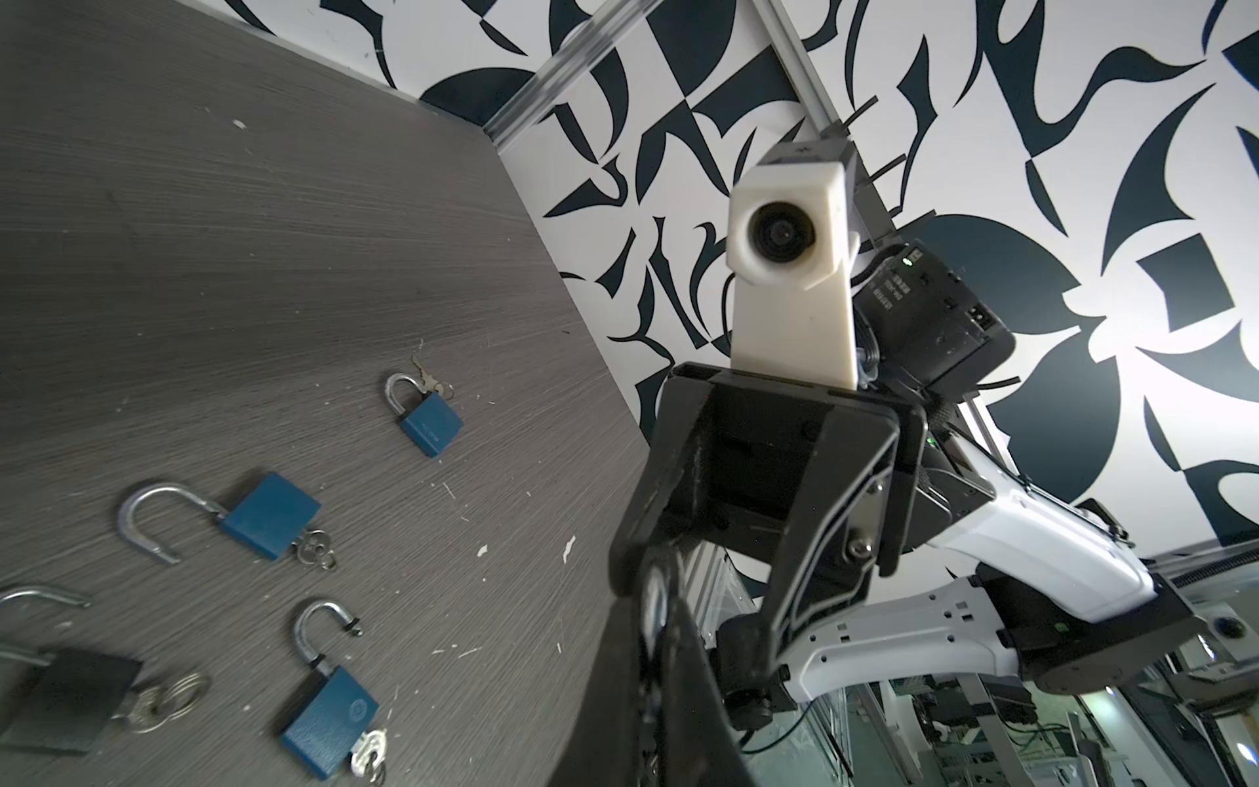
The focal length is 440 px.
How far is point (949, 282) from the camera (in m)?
0.20
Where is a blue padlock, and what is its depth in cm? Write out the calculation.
Position in the image: (430, 424)
Opposite edges: (401, 427), (438, 392)
Size in the image = √((438 − 401)² + (427 − 392)²) = 51 px
Real size ≈ 4.2 cm
Distance = focal length × real size / size in the image = 440 × 4.2 / 51 = 36.2 cm
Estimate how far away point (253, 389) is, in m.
0.29
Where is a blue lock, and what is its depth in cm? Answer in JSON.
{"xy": [273, 515], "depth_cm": 26.1}
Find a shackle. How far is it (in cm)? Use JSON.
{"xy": [164, 487], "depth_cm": 23.2}
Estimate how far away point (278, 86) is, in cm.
41.2
